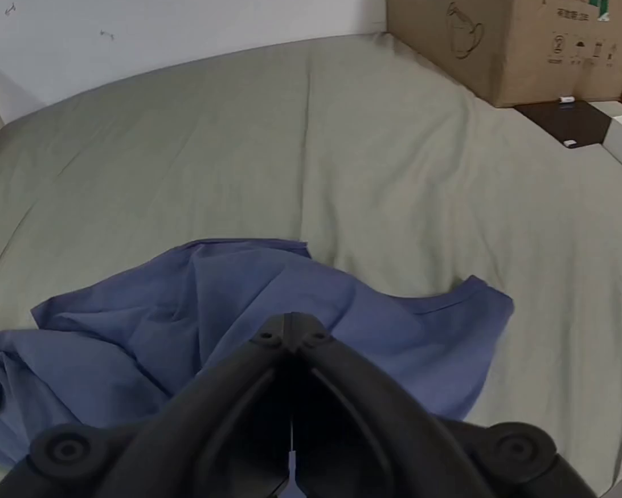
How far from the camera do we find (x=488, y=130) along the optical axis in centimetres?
47.9

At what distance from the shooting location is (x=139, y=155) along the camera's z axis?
507 mm

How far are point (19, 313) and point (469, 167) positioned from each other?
650mm

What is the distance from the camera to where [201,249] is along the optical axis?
1.110ft

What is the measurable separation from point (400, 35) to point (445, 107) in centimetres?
49.4

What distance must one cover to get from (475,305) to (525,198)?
203 mm

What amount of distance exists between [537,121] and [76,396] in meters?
0.791

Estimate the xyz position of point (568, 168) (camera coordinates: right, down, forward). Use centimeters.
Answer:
(41.4, -10.3, 40.3)

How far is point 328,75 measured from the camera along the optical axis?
657mm

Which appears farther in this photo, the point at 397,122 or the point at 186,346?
the point at 397,122

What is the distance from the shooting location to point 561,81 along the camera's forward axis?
50.5 cm

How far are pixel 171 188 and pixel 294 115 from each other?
255 mm

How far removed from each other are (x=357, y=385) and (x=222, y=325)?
21.0 centimetres

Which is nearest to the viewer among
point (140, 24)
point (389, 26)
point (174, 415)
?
point (174, 415)

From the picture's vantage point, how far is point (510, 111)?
519 mm

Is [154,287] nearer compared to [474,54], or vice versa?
[154,287]

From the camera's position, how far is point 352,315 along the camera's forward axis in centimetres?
26.4

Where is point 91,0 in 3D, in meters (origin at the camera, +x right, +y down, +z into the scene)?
(-0.676, -0.727, 0.623)

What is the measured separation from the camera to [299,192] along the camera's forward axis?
0.415 metres

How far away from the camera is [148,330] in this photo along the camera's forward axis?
0.920 ft

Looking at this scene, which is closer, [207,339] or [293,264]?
[207,339]

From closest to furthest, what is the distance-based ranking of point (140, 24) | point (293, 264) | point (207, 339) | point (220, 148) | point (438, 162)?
point (207, 339) → point (293, 264) → point (438, 162) → point (220, 148) → point (140, 24)

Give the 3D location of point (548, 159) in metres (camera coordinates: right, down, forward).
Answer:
(0.388, -0.124, 0.422)
